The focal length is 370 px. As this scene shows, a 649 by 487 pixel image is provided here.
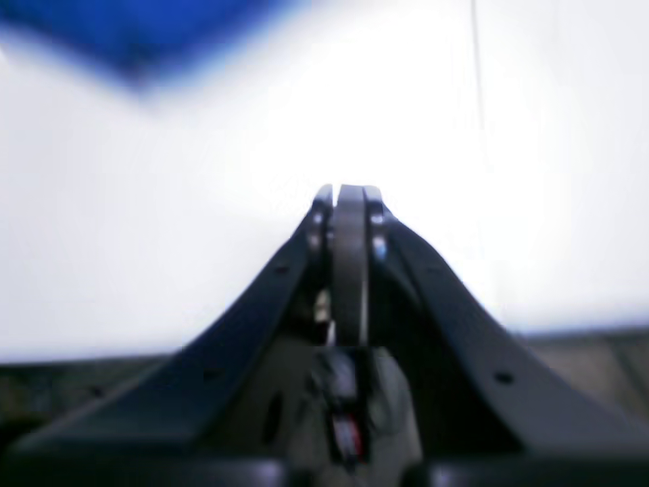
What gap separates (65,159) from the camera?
20.8cm

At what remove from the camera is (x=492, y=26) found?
0.166 m

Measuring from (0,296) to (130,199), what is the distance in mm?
98

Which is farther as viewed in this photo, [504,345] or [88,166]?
[88,166]

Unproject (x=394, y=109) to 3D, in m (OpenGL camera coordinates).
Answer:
(0.035, 0.066, -0.181)

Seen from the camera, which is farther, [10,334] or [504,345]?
[10,334]

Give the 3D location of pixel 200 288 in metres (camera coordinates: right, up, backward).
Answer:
(-0.064, -0.024, -0.200)

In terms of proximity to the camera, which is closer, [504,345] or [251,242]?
[504,345]

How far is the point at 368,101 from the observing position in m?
0.183

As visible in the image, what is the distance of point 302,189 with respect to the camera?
0.626ft

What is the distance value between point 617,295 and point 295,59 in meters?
0.195

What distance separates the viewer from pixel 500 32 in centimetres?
16.6

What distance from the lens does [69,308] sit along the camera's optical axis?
0.215 meters

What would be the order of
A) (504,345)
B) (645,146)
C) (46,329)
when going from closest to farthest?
(504,345), (645,146), (46,329)

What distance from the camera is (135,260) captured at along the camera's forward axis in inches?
8.10

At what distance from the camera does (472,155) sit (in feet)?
0.572

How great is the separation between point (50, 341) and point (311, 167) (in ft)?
0.576

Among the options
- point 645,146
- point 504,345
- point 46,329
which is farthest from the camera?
point 46,329

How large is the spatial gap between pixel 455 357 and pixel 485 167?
138mm

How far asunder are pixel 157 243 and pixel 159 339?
0.171 ft

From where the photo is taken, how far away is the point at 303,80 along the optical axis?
189mm

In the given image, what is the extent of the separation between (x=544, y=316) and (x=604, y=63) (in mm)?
121

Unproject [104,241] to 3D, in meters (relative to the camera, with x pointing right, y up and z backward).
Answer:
(-0.116, 0.001, -0.208)
